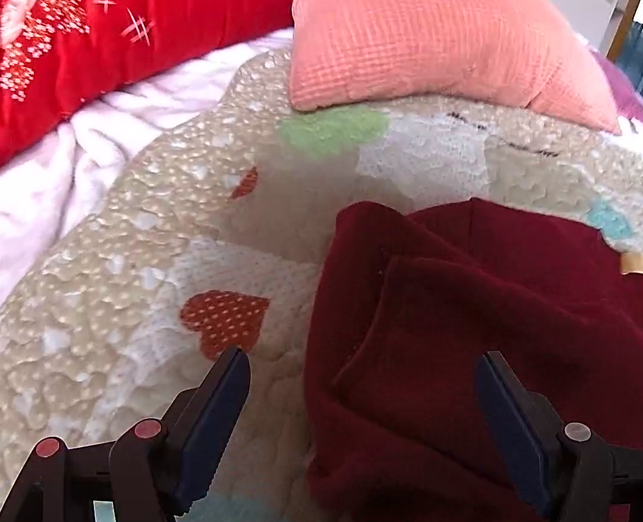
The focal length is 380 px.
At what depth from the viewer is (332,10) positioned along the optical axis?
0.898ft

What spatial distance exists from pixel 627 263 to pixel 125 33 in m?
0.475

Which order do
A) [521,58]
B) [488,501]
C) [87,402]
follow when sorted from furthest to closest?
[521,58], [87,402], [488,501]

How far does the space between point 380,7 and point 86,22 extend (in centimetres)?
26.0

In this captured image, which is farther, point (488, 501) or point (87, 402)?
point (87, 402)

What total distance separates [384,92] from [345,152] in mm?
82

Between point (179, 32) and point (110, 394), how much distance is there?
1.167 ft

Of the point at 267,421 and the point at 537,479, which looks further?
the point at 267,421

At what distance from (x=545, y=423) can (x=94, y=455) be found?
4.23 inches

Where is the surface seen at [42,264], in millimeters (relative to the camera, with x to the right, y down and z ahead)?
(-173, 2, 186)

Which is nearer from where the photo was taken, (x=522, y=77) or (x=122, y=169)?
(x=122, y=169)

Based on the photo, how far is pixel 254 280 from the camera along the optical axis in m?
0.202

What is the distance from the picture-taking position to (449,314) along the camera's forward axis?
0.530 feet

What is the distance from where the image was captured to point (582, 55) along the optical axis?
1.002 feet

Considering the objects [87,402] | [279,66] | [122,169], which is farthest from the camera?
[279,66]

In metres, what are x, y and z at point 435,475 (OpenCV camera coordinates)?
(0.042, 0.083, 0.123)

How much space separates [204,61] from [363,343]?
40.6 centimetres

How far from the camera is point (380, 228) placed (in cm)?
18.1

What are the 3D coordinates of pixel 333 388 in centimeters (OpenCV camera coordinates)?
(0.4, 5.0, 14.4)

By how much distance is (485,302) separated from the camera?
0.528 ft

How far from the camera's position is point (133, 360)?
165 millimetres

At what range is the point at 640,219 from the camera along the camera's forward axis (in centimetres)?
26.5

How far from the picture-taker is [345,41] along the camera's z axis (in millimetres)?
269
